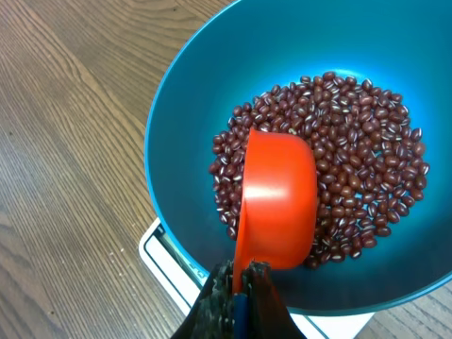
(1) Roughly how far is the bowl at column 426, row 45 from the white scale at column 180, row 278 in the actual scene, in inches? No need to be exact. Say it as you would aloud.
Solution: Eight inches
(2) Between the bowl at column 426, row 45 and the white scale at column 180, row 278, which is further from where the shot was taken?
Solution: The white scale
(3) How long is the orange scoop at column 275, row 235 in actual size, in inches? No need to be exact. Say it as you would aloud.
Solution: Two inches
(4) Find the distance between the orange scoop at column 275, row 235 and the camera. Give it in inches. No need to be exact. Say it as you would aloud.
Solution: Five inches
